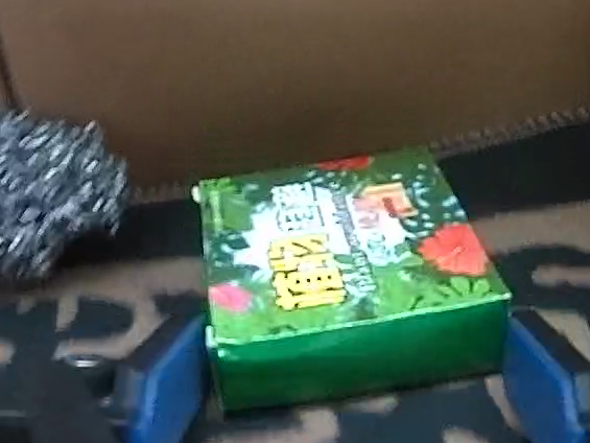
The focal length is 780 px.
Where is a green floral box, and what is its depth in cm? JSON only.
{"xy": [348, 278], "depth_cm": 13.9}
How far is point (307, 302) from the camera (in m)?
0.14
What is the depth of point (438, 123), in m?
0.21
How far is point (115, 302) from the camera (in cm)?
18.2
